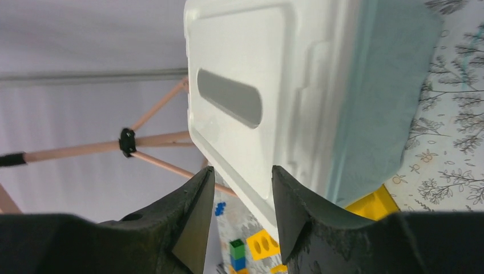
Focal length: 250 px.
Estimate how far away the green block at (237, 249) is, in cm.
66.7
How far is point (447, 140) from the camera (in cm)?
22.5
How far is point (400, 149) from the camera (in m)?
0.250
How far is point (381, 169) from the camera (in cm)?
23.5
